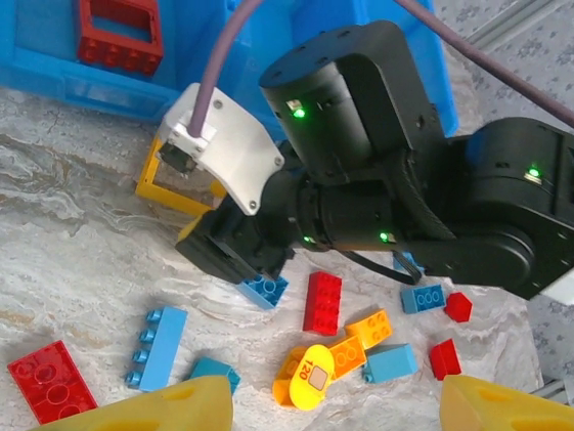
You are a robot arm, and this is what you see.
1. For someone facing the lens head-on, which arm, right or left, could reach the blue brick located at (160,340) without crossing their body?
right
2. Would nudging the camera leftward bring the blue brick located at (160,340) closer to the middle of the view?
yes
